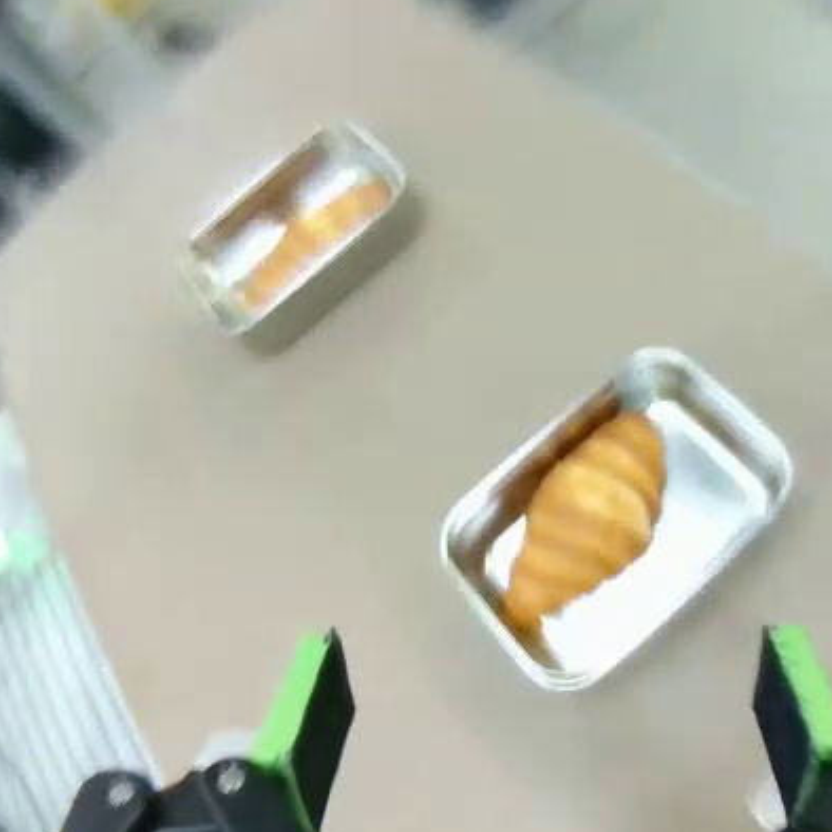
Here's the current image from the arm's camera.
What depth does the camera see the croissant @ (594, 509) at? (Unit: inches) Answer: Estimated at 16.9 in.
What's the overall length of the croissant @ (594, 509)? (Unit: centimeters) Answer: Looks like 12.3 cm.
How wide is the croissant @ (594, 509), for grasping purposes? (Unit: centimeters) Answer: I'd put it at 7.0 cm.
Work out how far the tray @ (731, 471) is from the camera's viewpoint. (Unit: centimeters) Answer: Estimated at 45.8 cm.
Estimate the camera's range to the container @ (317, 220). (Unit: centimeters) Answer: Depth: 57.0 cm.
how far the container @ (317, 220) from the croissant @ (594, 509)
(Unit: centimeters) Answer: Estimated: 31.4 cm.
